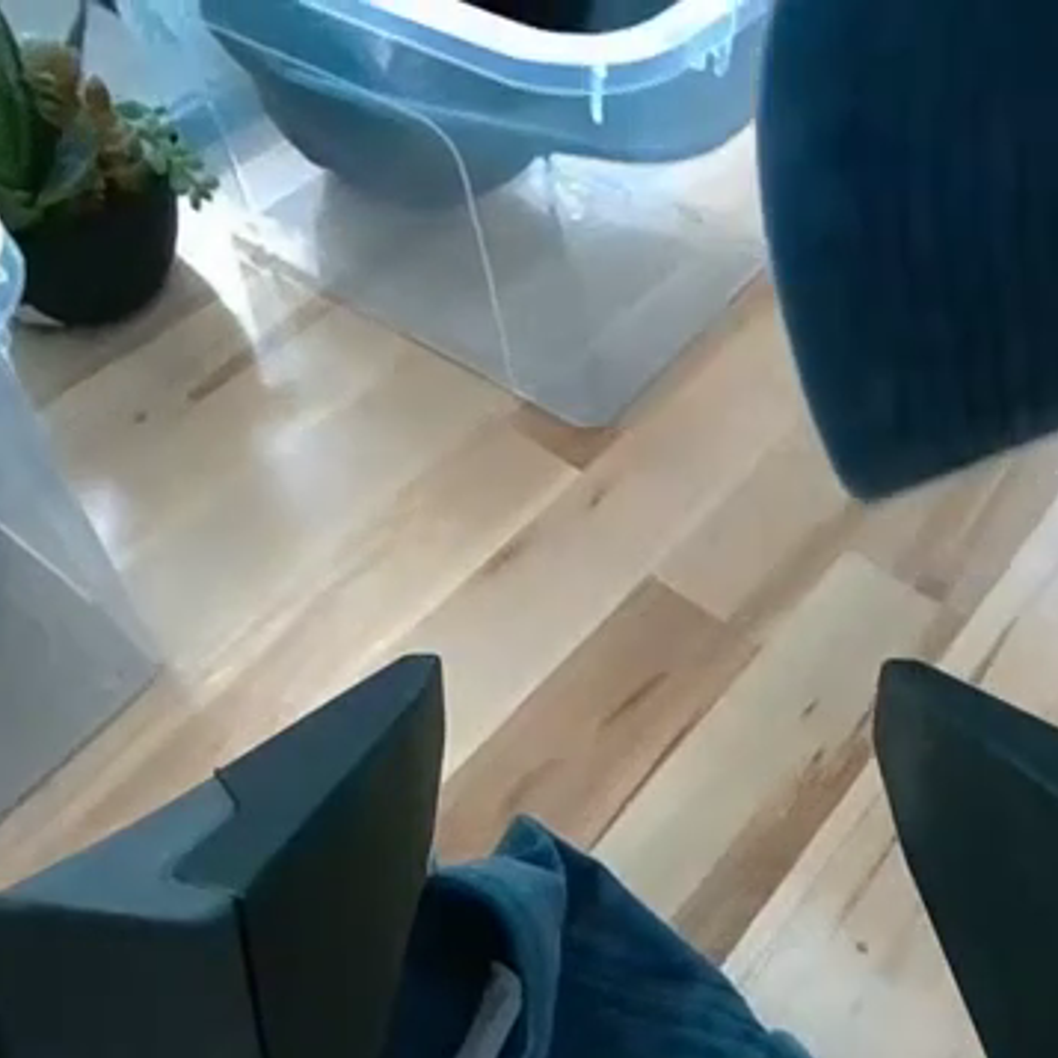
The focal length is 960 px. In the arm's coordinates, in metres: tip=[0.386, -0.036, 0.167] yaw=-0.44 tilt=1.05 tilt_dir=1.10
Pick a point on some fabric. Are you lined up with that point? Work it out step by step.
Fabric: pixel (626, 1003)
Going straight down, the gripper lands at: (600, 1023)
Error right in the image ≈ 0.006 m
Error up in the image ≈ 0.004 m
Image right, in the arm's axes = (cos(yaw), sin(yaw)) = (cos(-0.44), sin(-0.44)) = (0.905, -0.426)
Image up, in the arm's axes = (-sin(yaw), cos(yaw)) = (0.426, 0.905)
Move = error right × image right + error up × image up = 0.006 × (0.905, -0.426) + 0.004 × (0.426, 0.905) = (0.007, 0.001) m
Goal = tip + move = (0.386, -0.036) + (0.007, 0.001) = (0.393, -0.035) m
Distance to move = √(0.007² + 0.001²) = 0.007 m
Lined up (within 0.02 m)? 0.007 < 0.02, so yes
